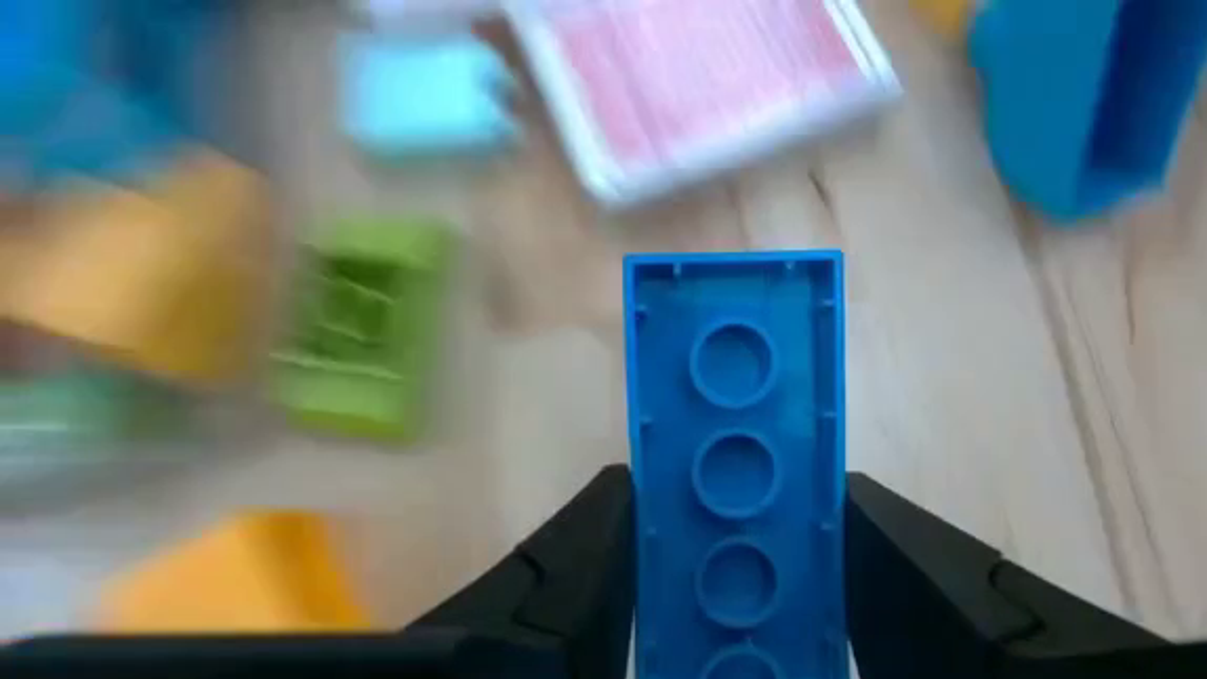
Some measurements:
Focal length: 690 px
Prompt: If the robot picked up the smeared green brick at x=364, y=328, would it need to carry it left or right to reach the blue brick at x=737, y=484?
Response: right

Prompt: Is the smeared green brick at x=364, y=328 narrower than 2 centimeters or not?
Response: no

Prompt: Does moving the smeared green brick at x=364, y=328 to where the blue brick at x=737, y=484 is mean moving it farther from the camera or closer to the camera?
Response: closer

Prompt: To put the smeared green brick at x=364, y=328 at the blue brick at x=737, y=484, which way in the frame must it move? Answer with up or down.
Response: down

